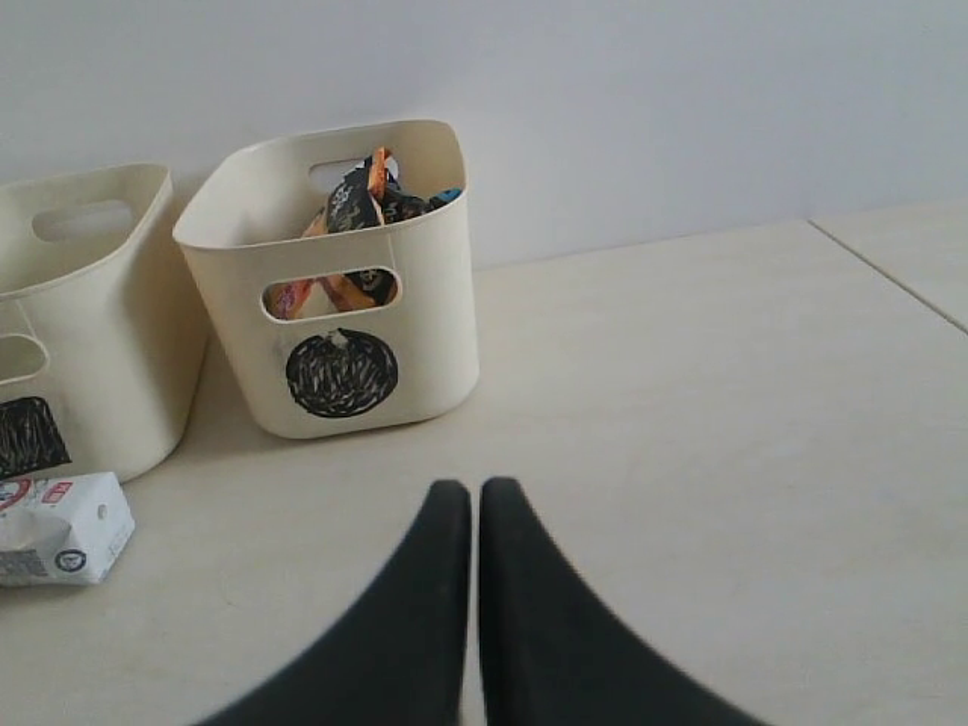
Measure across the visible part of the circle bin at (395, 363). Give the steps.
True size ≈ 15.7 cm
Edge pixels: (205, 303), (470, 259)
Apparent size = √((470 − 205)² + (303 − 259)²) = 269 px
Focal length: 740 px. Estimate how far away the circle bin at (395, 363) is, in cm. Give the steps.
Depth = focal length × true size ÷ apparent size = 740 × 15.7 ÷ 269 = 43.2 cm
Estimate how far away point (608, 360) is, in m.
0.518
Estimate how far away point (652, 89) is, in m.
0.611
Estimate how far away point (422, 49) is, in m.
0.586
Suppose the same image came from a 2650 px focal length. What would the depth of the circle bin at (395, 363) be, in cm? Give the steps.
Depth = focal length × true size ÷ apparent size = 2650 × 15.7 ÷ 269 = 154.7 cm
